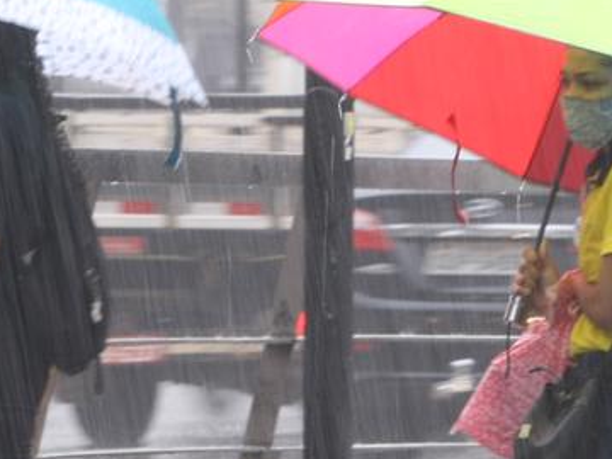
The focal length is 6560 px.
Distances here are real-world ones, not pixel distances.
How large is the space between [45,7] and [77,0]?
14cm

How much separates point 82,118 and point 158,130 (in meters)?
0.60

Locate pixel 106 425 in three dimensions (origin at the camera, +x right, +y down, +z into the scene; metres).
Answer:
(-0.61, 0.60, 19.96)

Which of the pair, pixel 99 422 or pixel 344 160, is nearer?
pixel 344 160

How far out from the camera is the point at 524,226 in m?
23.5

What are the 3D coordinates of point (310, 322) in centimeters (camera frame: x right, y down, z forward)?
(1, 23, 1655)

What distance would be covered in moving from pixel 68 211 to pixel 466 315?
11.7 metres

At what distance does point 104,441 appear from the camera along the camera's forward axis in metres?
19.8

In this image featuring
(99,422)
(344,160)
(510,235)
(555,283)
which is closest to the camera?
(555,283)

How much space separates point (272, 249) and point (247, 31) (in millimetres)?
22403

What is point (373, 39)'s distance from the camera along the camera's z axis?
13.1m

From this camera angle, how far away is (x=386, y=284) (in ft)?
83.3

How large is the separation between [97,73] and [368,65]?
0.54m

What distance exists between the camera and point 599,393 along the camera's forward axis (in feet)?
38.3

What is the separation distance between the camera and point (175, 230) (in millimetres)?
18319

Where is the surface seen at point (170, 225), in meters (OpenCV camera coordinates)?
(-0.37, -0.01, 18.10)

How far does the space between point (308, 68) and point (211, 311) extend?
4420 mm

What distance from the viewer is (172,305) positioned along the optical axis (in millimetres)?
18834

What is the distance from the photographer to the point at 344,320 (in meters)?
16.5

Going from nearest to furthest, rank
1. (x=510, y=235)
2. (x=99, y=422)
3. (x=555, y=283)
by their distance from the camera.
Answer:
(x=555, y=283), (x=99, y=422), (x=510, y=235)

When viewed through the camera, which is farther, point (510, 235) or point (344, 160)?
point (510, 235)

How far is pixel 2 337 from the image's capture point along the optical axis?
43.1 feet
